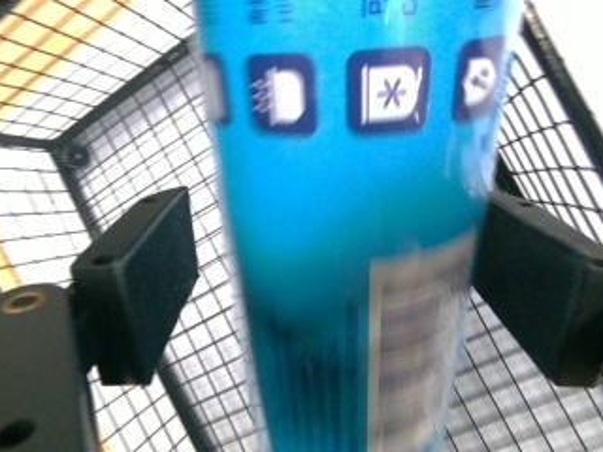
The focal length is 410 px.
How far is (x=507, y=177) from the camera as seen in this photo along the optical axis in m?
0.18

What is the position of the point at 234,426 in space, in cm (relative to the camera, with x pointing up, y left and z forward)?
(-10.7, 3.6, 21.7)

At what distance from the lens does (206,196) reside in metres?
0.21

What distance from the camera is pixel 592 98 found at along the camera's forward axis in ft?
0.55

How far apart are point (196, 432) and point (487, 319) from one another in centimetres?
16.1

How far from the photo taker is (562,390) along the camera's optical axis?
18.0cm

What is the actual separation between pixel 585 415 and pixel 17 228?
0.32m

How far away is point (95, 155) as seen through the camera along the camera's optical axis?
22.7cm

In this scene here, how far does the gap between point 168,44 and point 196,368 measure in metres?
0.17

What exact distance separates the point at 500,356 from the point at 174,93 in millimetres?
204

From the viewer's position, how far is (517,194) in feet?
0.59

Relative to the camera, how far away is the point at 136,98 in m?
0.22

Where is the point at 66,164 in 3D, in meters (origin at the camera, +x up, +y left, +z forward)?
(0.035, 0.134, 0.232)

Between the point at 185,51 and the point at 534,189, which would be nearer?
the point at 534,189

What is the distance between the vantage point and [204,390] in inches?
8.56

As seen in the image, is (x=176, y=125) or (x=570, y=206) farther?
(x=176, y=125)

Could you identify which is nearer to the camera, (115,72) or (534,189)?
(534,189)
